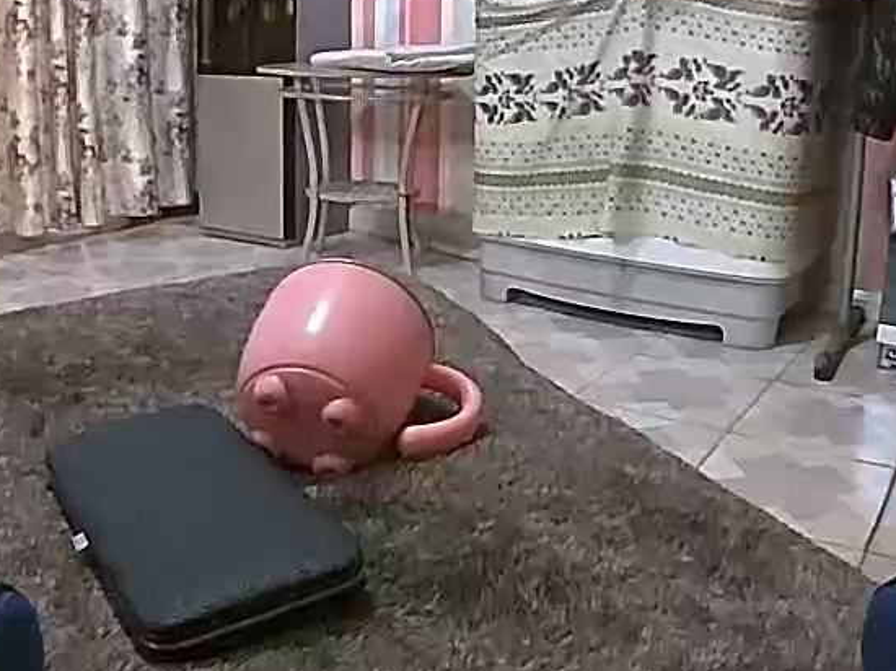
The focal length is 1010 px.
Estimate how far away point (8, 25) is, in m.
2.553
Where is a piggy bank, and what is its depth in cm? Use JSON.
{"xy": [342, 349], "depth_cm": 39.9}
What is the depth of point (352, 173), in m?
2.926
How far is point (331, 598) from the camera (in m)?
0.316
